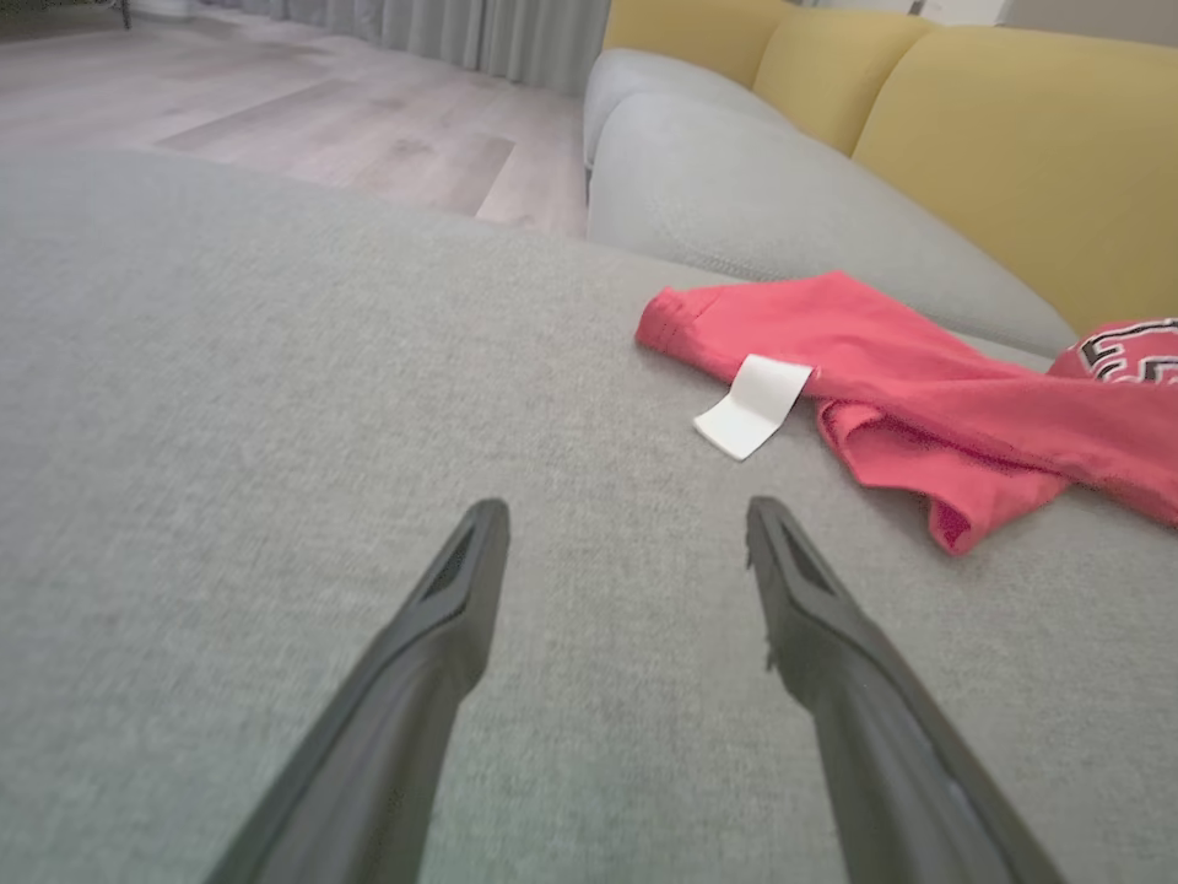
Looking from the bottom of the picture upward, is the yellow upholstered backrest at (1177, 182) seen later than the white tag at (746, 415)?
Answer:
Yes.
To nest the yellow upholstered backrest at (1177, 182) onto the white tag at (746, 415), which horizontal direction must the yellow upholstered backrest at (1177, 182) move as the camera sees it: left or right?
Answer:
Left.
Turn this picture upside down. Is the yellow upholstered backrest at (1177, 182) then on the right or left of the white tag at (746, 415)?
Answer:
Left.
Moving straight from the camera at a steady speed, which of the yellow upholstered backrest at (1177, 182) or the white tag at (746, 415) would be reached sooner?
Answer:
The white tag.
